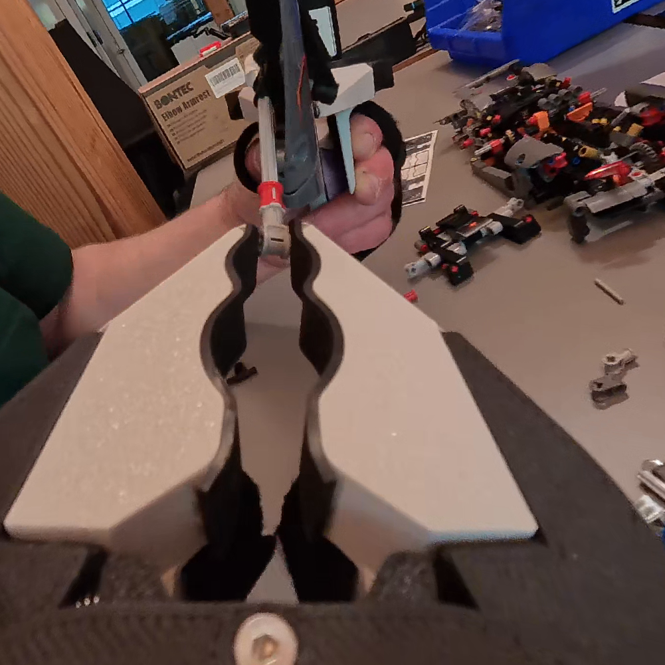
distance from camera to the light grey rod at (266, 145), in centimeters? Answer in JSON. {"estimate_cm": 16.3}
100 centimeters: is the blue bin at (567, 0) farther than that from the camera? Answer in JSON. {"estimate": false}
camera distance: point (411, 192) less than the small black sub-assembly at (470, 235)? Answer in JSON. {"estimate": false}
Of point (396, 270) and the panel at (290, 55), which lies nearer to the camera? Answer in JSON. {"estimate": "panel at (290, 55)"}
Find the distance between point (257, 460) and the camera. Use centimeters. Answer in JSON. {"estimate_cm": 33.7}
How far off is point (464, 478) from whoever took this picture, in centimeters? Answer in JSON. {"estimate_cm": 7.4}
